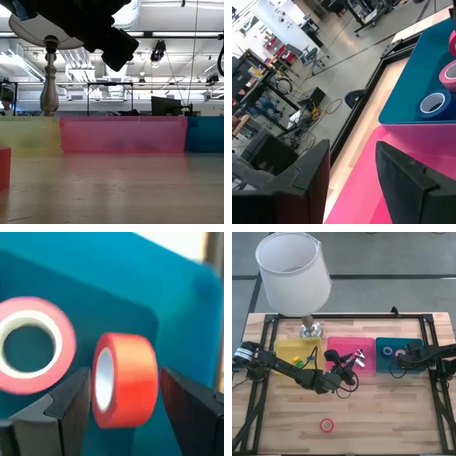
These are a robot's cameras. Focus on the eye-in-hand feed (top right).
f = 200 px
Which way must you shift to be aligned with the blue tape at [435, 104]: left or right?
right
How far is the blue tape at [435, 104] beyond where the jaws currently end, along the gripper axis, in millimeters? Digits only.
227
